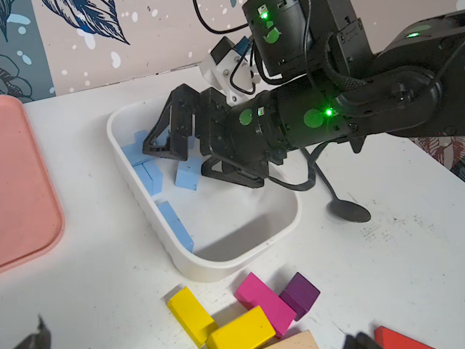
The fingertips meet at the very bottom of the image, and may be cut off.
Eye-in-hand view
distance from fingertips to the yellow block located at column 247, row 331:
22 centimetres
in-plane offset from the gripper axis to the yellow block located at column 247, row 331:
5 centimetres to the right and 17 centimetres down
